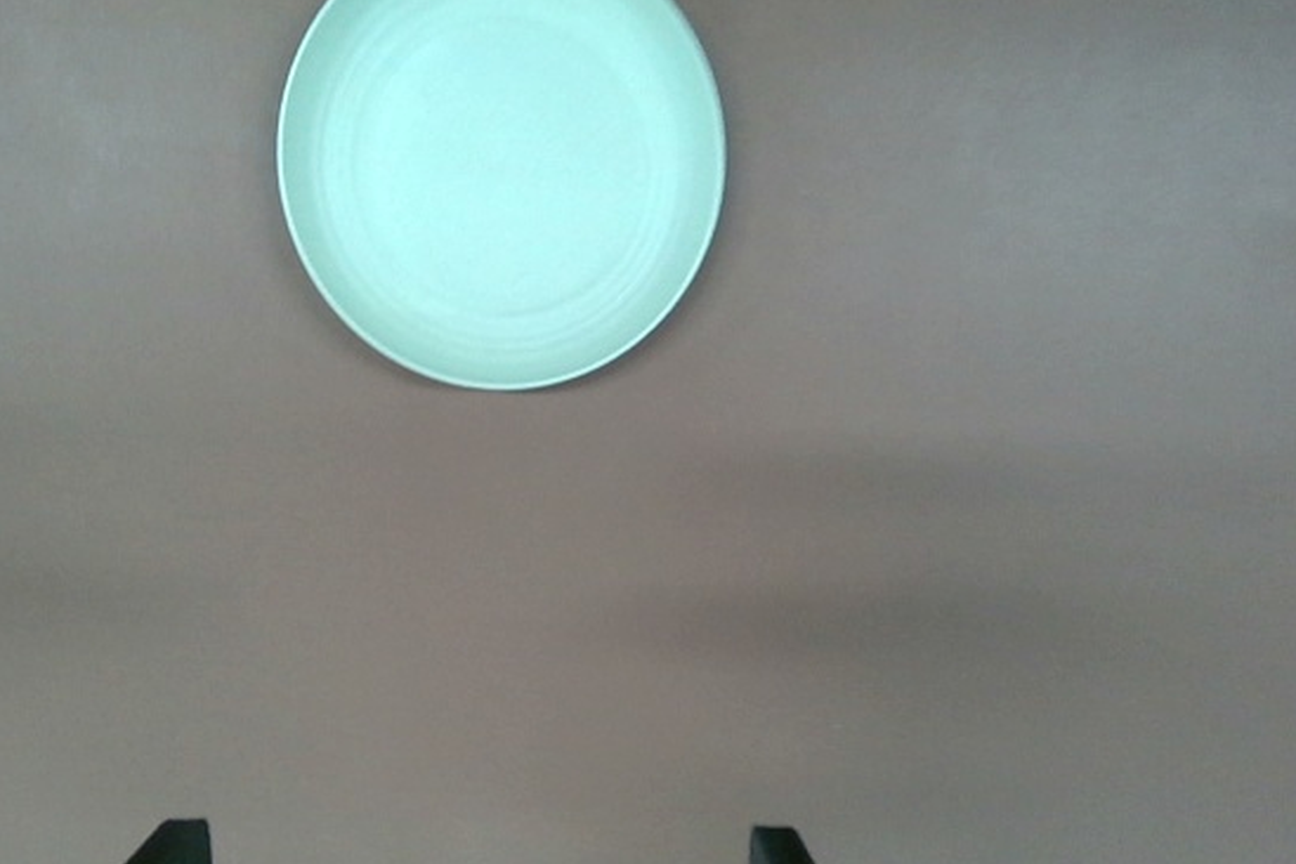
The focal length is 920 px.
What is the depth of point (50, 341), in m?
0.505
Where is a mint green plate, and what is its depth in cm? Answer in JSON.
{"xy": [504, 145], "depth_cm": 47.9}
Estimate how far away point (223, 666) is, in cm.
55.8
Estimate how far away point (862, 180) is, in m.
0.488
